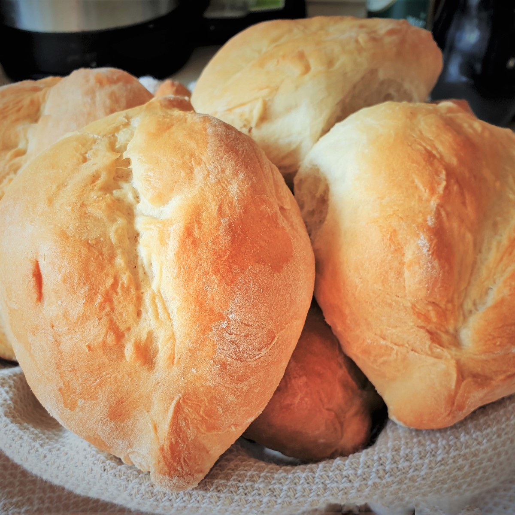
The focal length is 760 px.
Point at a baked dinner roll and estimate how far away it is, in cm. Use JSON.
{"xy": [313, 78], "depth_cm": 33.6}
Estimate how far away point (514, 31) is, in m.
0.454
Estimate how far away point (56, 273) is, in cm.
27.2
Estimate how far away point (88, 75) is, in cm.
34.9
